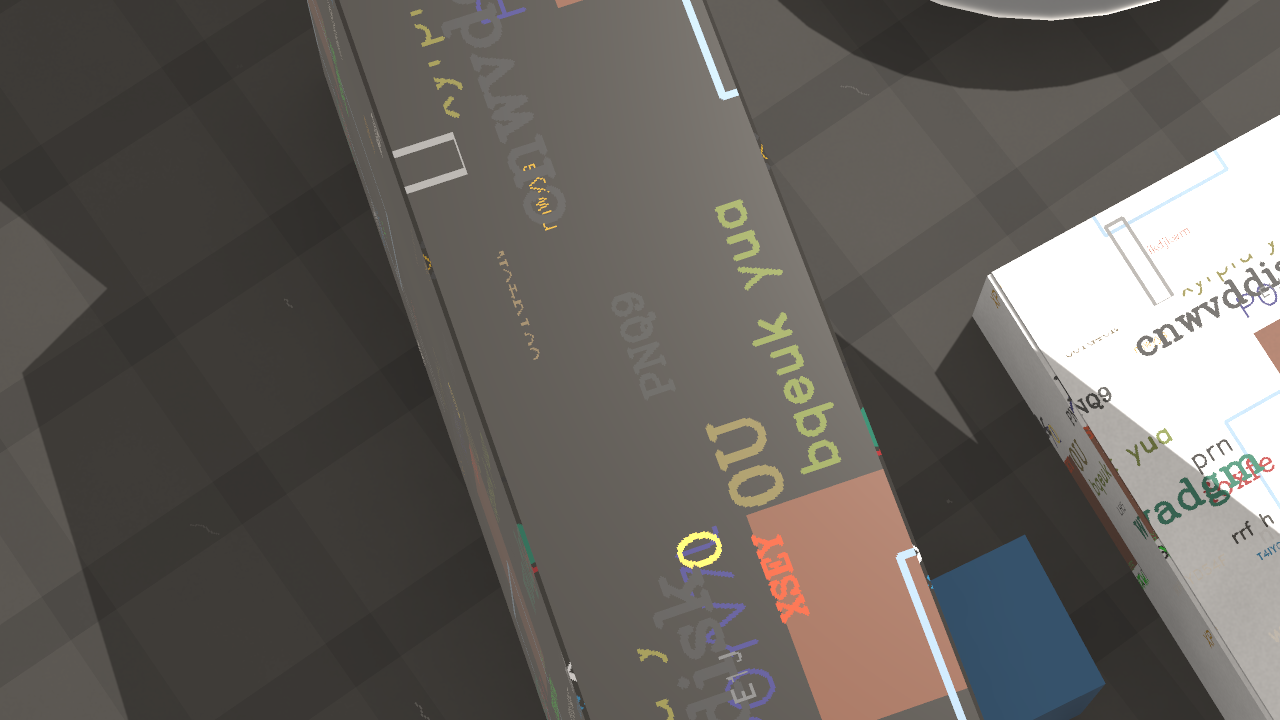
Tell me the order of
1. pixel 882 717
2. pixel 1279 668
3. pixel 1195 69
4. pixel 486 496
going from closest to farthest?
pixel 882 717, pixel 486 496, pixel 1279 668, pixel 1195 69

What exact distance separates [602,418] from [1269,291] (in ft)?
0.658

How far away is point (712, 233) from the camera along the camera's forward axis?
531mm

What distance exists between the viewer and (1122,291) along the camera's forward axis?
660 millimetres

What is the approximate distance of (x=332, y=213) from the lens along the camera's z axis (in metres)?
0.695

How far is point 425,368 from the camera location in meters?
0.685

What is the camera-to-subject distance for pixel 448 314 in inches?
20.74

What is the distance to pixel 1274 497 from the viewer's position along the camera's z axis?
2.124 ft

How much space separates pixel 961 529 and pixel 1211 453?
0.194 ft

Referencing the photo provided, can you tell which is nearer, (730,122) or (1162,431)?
(730,122)

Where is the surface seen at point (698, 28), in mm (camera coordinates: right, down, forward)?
(10, -59, 543)

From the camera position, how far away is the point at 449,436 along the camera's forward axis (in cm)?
67.8

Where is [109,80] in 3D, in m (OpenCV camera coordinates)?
(-0.122, -0.064, 0.704)

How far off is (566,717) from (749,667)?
0.070m

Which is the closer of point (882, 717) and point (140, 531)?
point (882, 717)

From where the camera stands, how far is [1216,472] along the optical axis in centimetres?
64.9

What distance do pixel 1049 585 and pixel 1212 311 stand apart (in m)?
0.073
